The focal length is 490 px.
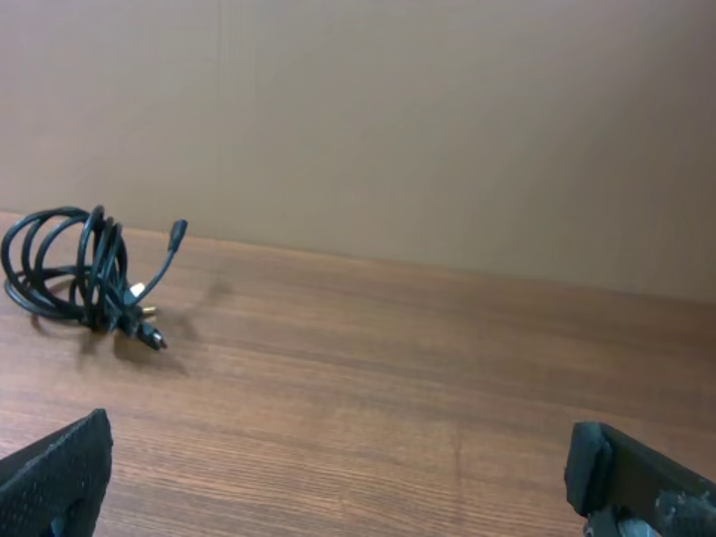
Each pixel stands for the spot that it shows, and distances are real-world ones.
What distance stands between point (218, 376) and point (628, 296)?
0.515 meters

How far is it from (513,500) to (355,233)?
385 mm

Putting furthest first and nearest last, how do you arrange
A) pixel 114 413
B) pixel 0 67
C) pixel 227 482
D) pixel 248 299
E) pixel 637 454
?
pixel 0 67 > pixel 248 299 > pixel 114 413 > pixel 227 482 > pixel 637 454

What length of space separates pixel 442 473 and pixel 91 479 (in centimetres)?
28.1

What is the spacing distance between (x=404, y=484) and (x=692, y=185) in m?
0.506

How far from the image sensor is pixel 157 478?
29.7cm

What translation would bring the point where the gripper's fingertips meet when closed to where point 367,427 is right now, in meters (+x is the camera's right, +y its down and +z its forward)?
(0.009, 0.083, 0.263)

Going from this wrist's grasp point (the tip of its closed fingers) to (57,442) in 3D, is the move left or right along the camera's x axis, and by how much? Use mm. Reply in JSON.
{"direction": "left", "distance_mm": 47}

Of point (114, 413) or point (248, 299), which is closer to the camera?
point (114, 413)

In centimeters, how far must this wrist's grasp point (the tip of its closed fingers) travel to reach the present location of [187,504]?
23.6

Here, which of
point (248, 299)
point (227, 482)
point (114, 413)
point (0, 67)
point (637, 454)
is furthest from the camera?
point (0, 67)

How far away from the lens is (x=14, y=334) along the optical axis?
15.99 inches

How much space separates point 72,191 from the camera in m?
0.629

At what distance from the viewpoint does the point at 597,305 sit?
1.927 ft

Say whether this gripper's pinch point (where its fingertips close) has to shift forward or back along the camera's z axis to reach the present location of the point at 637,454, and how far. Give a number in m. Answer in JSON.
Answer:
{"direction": "back", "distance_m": 0.017}

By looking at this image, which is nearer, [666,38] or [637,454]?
[637,454]

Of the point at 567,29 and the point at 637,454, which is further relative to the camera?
the point at 567,29

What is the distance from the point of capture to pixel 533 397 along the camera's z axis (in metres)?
0.412

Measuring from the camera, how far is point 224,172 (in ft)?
1.989

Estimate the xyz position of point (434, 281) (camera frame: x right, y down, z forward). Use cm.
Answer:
(9.4, 1.6, 59.8)

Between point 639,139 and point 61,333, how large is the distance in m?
0.633

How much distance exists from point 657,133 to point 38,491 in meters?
0.646

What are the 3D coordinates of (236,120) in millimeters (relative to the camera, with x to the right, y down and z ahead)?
(-147, -179, 578)

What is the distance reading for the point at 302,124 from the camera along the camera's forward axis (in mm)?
576

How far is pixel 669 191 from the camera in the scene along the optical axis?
57.8 cm

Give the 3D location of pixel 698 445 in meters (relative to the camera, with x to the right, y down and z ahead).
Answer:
(0.267, 0.138, 0.381)

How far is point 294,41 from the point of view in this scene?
53.9cm
